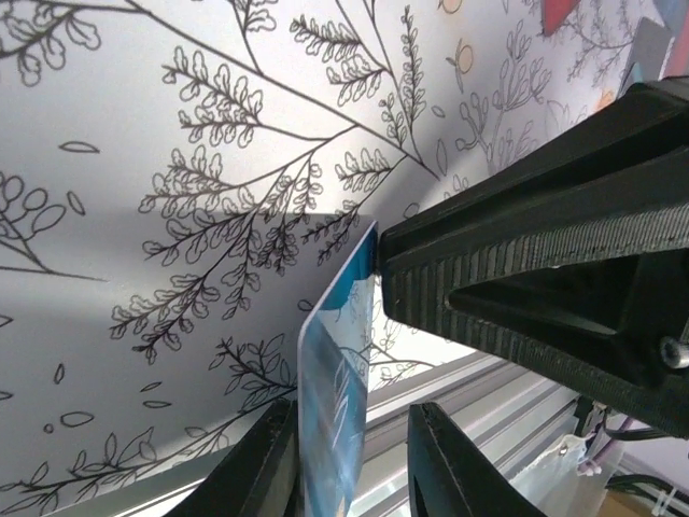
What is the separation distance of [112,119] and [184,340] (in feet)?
0.137

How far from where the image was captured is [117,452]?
86mm

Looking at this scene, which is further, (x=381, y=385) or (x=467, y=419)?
(x=467, y=419)

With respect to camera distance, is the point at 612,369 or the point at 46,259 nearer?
the point at 46,259

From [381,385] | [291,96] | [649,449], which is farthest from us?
[649,449]

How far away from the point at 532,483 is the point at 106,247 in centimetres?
32.8

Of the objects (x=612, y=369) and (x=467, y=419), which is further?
(x=467, y=419)

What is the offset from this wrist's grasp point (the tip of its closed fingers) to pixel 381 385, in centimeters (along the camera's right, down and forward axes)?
(0.9, 0.5, 5.0)

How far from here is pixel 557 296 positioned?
0.399 feet

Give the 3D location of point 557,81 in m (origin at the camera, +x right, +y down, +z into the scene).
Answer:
(0.075, -0.062, 0.161)

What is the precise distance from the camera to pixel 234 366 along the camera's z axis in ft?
0.326

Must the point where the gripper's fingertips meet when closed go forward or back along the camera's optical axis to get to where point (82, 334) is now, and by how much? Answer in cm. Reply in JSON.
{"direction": "back", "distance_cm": 2.1}

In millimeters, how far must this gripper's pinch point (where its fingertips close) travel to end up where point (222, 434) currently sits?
32

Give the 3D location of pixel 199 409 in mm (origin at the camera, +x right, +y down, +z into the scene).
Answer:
(-30, 31, 97)

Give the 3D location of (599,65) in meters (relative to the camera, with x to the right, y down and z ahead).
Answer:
(0.101, -0.077, 0.182)

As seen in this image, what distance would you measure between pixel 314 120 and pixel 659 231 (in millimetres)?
68

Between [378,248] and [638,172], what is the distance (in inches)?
2.30

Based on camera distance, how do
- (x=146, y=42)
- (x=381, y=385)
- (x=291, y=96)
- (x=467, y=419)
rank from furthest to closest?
(x=467, y=419) > (x=381, y=385) > (x=291, y=96) > (x=146, y=42)

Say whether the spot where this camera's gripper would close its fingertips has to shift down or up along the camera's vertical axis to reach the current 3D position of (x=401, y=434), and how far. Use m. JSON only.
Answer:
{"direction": "down", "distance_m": 0.027}

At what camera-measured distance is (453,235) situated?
104 mm

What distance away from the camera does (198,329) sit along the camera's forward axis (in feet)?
0.295

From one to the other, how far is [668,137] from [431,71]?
5.6 centimetres

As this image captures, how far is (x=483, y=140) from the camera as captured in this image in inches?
5.52

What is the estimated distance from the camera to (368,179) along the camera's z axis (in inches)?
4.32

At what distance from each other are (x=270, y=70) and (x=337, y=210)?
0.034 meters

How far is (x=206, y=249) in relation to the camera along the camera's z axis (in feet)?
0.279

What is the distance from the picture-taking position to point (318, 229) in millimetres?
103
